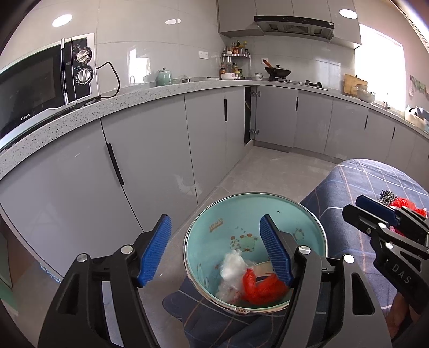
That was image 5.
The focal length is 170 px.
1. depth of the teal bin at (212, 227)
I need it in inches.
12.0 in
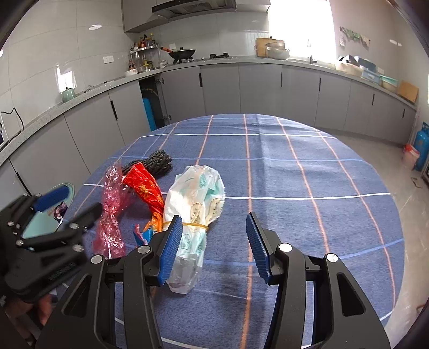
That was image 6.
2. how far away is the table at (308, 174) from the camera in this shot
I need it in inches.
9.1 in
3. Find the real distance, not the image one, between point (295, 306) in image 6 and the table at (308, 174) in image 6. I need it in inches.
9.2 in
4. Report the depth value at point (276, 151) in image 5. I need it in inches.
71.1 in
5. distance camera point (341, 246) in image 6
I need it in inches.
5.1 in
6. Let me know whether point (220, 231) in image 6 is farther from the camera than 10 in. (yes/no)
No
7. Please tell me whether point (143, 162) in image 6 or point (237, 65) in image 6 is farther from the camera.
Point (237, 65) in image 6
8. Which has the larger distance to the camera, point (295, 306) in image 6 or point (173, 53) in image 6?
Point (173, 53) in image 6
